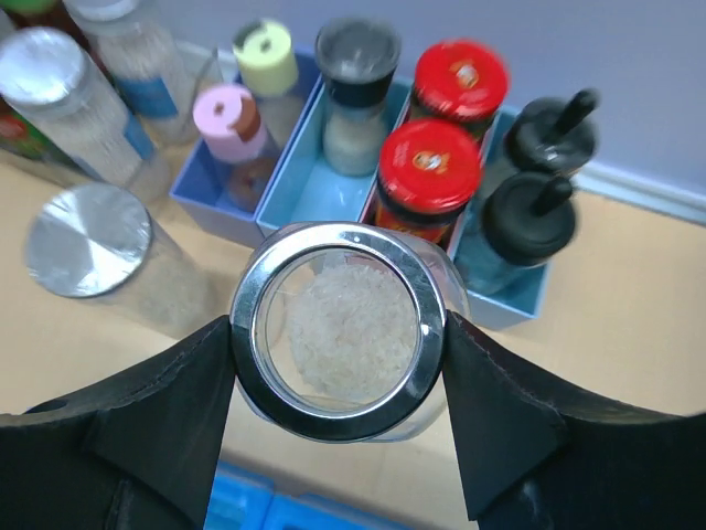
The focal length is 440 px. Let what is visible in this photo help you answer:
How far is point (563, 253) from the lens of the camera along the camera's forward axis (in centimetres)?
40.8

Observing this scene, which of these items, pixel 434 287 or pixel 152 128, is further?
pixel 152 128

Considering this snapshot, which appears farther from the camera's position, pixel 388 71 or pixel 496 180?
pixel 496 180

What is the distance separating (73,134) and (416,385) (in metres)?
0.30

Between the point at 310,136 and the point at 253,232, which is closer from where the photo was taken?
the point at 253,232

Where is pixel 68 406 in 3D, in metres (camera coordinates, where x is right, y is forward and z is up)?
(-0.052, 0.078, -0.025)

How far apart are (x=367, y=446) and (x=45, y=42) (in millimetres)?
363

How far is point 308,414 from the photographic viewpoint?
132mm

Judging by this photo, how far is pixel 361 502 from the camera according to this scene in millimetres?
335

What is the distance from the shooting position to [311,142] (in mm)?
389

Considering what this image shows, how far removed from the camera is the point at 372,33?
0.32 m

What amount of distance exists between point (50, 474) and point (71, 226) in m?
0.22

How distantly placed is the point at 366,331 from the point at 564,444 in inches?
3.39

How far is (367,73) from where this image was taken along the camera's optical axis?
0.30m

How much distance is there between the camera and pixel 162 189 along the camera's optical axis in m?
0.40

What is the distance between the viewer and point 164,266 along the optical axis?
265 mm

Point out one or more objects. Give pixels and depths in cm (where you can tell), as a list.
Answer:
- pink-capped bottle (221, 113): 31.4 cm
- black-capped shaker (356, 49): 31.0 cm
- short clear glass jar (340, 328)
- flat silver lid (88, 239): 23.7 cm
- pale blue tray (316, 183): 42.0 cm

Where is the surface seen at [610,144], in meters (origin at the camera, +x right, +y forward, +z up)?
(0.238, 0.402, 0.115)
